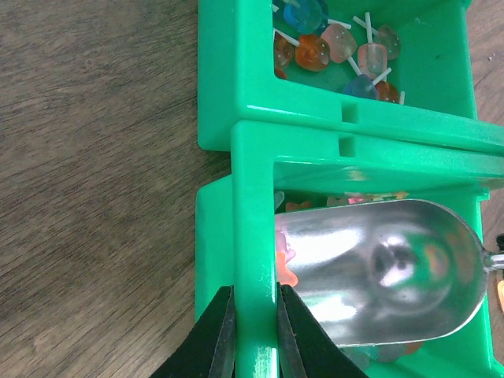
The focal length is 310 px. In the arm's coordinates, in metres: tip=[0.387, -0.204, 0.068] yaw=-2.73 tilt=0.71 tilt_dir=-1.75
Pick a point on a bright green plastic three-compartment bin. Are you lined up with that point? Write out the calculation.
Bright green plastic three-compartment bin: pixel (296, 135)
Going straight down, the gripper lands at: (215, 285)
Error right in the picture ≈ 0.002 m
Error up in the picture ≈ 0.048 m
Picture right, in the arm's axes = (cos(yaw), sin(yaw)) = (cos(-2.73), sin(-2.73)) = (-0.916, -0.400)
Picture up, in the arm's axes = (-sin(yaw), cos(yaw)) = (0.400, -0.916)
Move = error right × picture right + error up × picture up = 0.002 × (-0.916, -0.400) + 0.048 × (0.400, -0.916) = (0.017, -0.045) m
Target = tip + move = (0.387, -0.204) + (0.017, -0.045) = (0.404, -0.249) m
Length of the move = √(0.017² + (-0.045)²) = 0.048 m
Lined up (within 0.02 m)? 0.048 ≥ 0.02, so no
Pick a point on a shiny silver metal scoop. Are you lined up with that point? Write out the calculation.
Shiny silver metal scoop: pixel (390, 272)
Going straight down, the gripper lands at: (215, 285)
Error right in the picture ≈ 0.070 m
Error up in the picture ≈ 0.005 m
Picture right, in the arm's axes = (cos(yaw), sin(yaw)) = (cos(-2.73), sin(-2.73)) = (-0.916, -0.400)
Picture up, in the arm's axes = (-sin(yaw), cos(yaw)) = (0.400, -0.916)
Move = error right × picture right + error up × picture up = 0.070 × (-0.916, -0.400) + 0.005 × (0.400, -0.916) = (-0.062, -0.033) m
Target = tip + move = (0.387, -0.204) + (-0.062, -0.033) = (0.325, -0.237) m
Length of the move = √((-0.062)² + (-0.033)²) = 0.070 m
Lined up (within 0.02 m)? 0.070 ≥ 0.02, so no
